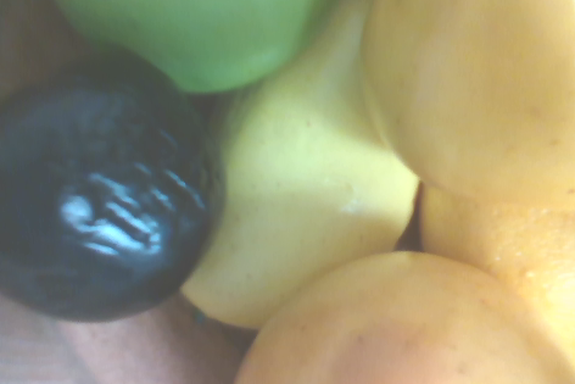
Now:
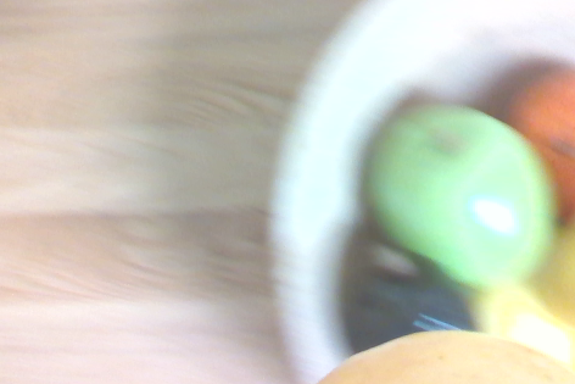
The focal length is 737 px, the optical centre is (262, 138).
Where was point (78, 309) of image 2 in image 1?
out of view
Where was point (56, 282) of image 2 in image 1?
out of view
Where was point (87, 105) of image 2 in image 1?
out of view
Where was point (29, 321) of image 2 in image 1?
out of view
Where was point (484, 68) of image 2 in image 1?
out of view
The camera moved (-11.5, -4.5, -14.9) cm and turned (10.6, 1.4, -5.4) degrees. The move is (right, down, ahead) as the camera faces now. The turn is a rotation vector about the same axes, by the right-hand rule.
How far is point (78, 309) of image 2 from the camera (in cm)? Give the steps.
Match in image 1: out of view, so can't triangulate
Depth ≈ 41.8 cm
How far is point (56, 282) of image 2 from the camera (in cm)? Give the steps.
Match in image 1: out of view, so can't triangulate
Depth ≈ 42.1 cm
